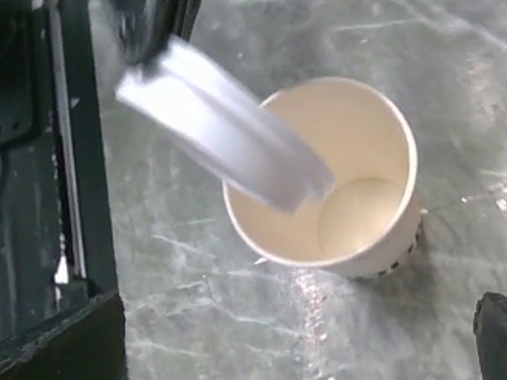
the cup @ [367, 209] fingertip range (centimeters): 22.5
